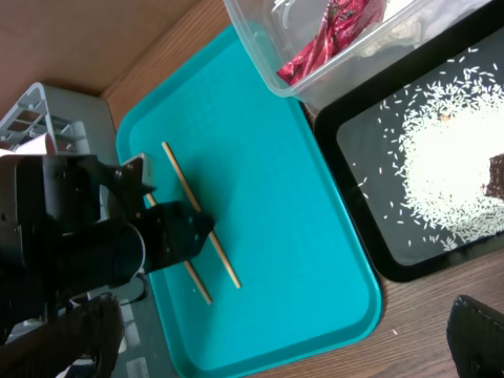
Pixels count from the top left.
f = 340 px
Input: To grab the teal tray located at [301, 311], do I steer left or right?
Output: right
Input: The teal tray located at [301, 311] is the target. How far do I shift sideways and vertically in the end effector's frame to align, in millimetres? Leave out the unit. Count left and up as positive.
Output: [-19, -216]
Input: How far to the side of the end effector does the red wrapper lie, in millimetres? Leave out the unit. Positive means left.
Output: -59
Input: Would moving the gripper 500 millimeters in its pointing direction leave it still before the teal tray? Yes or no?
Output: no
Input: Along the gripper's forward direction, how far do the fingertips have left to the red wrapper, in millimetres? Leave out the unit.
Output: 287
